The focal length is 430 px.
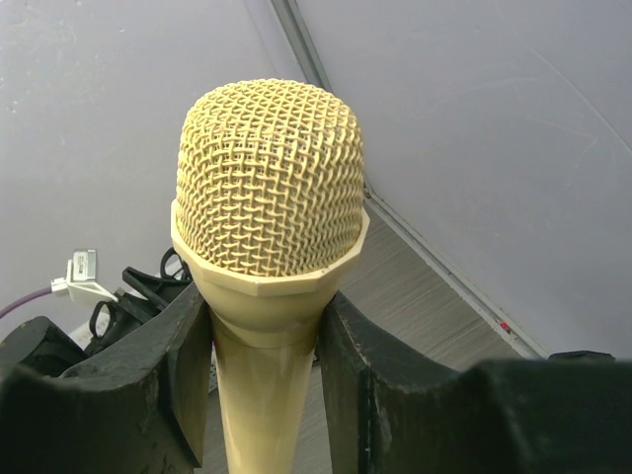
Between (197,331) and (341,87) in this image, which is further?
(341,87)

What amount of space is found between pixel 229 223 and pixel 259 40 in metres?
0.718

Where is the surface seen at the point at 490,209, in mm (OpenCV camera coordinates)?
(191, -30, 491)

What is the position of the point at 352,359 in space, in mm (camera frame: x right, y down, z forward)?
(7, 24, 86)

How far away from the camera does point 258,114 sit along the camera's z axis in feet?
0.271

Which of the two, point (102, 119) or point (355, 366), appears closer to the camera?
point (355, 366)

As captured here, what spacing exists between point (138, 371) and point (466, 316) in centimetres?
59.5

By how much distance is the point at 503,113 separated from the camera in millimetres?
374

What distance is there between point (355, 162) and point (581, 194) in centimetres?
32.4

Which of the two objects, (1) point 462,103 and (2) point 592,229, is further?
(1) point 462,103

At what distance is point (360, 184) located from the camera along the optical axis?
93 millimetres

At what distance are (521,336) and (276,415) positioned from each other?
499 mm

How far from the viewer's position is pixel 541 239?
0.430 metres

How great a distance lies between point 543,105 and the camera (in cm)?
32.7

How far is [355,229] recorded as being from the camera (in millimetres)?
97

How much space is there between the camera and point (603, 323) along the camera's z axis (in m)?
0.411

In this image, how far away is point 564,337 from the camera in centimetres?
49.1

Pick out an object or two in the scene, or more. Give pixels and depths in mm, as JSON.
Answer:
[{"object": "pale yellow microphone", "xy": [270, 189], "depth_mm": 81}]
